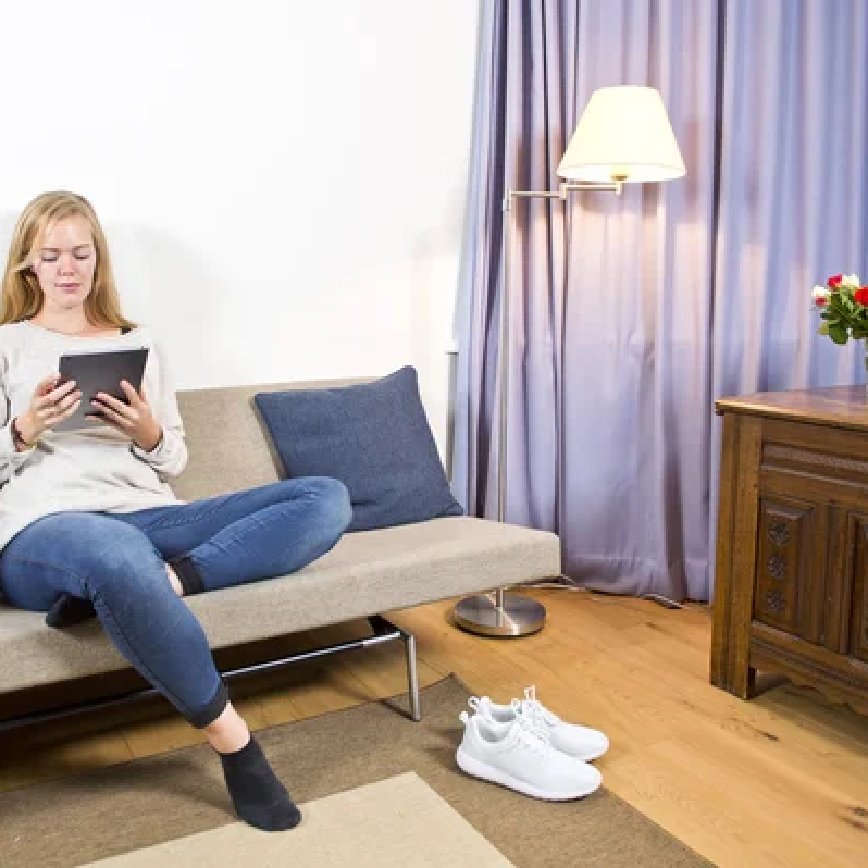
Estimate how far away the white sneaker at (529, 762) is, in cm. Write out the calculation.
Opposite edges: (460, 736), (600, 785)
Real size across the line of sight ≈ 27.3 cm
Apparent size = √((600 - 460)² + (785 - 736)²) = 148 px
Focal length ≈ 930 px
Distance = focal length · real size / apparent size = 930 · 27.3 / 148 = 171.5 cm
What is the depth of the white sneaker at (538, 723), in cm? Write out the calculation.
Opposite edges: (472, 696), (603, 755)
Real size across the line of sight ≈ 28.1 cm
Apparent size = √((603 - 472)² + (755 - 696)²) = 144 px
Distance = focal length · real size / apparent size = 930 · 28.1 / 144 = 181.5 cm
